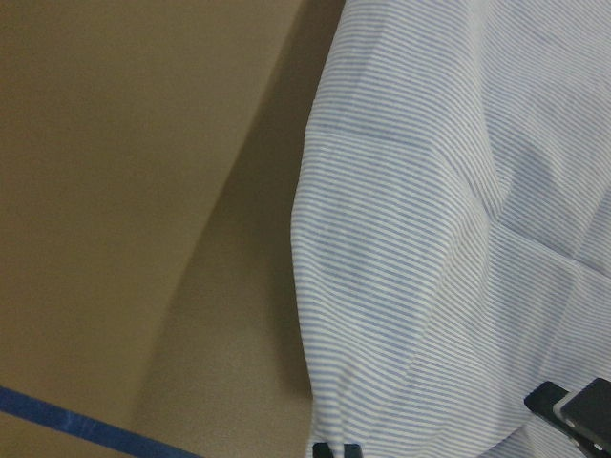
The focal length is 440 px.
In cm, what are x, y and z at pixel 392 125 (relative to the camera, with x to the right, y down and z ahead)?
(3.9, -4.8, 20.1)

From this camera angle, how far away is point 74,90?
0.643 ft

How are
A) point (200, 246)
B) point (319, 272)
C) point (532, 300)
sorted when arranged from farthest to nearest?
1. point (532, 300)
2. point (200, 246)
3. point (319, 272)

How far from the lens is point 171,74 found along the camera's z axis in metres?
0.21

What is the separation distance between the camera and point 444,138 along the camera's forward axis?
0.20 m

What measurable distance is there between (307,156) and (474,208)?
0.290 feet

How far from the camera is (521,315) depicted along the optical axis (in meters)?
0.25

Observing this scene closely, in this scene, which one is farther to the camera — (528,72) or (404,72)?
(528,72)

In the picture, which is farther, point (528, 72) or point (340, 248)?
point (528, 72)

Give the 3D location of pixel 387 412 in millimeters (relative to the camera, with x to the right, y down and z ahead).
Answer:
(35, 79, 192)

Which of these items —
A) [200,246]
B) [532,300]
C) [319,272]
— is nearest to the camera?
[319,272]

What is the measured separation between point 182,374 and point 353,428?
83 mm

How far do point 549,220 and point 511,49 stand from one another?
0.330 ft

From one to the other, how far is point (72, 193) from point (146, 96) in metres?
0.06

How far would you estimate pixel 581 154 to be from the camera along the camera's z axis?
0.27 metres

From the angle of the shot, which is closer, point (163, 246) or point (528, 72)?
point (163, 246)

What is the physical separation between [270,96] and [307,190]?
58 mm

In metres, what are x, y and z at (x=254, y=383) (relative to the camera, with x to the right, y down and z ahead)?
(-0.025, 0.074, 0.217)

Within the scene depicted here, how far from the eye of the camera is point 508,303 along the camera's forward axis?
0.25 m

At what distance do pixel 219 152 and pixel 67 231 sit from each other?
7.6cm

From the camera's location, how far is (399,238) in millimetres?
192

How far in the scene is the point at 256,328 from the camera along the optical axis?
0.22 meters

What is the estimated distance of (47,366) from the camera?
192 millimetres
